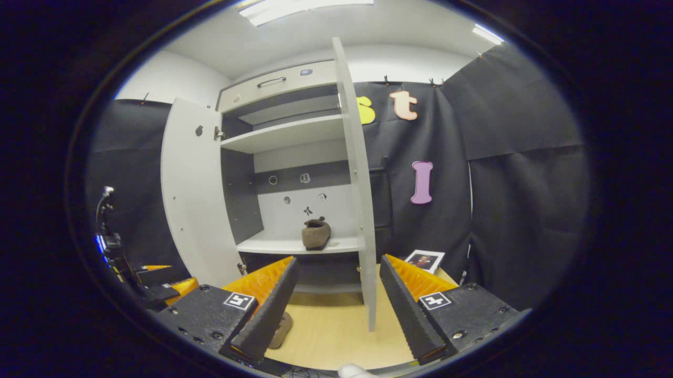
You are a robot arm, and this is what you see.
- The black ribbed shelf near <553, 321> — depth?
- No black ribbed shelf in view.
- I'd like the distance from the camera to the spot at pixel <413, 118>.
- Around 92.7 cm.
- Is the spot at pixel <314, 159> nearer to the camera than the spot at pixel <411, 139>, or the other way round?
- The spot at pixel <314, 159>.
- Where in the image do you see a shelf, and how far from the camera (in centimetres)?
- <294, 244>, 55.6 cm
